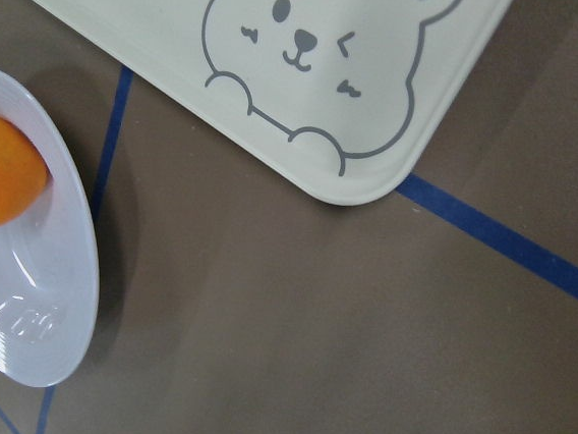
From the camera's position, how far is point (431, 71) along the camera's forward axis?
7.11 inches

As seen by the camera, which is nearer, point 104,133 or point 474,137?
point 474,137

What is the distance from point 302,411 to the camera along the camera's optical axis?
24.8cm

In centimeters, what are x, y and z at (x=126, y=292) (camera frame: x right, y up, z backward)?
(-10.8, -5.0, -30.8)

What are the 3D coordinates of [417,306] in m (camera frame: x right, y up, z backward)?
(0.056, -0.039, -0.204)

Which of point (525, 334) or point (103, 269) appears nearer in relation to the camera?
point (525, 334)

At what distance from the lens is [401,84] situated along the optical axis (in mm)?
188

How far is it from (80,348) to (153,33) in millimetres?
191

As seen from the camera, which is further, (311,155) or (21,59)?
(21,59)

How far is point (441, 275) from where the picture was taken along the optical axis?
196 millimetres

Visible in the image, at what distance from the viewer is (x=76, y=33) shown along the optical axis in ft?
0.94

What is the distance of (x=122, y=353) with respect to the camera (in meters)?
0.32

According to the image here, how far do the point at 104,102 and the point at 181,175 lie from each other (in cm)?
7.4

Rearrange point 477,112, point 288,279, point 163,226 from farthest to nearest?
point 163,226 > point 288,279 > point 477,112

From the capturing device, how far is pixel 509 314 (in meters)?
0.18

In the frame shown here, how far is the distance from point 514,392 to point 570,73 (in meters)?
0.12

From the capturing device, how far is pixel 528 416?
0.19m

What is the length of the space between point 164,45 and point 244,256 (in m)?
0.12

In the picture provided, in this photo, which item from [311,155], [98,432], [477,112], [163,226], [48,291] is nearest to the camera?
[477,112]

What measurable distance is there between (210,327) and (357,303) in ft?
0.32

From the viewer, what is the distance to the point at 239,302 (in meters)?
0.26

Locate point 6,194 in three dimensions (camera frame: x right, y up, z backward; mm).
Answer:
(-175, 14, -287)

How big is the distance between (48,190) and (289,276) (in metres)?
0.19
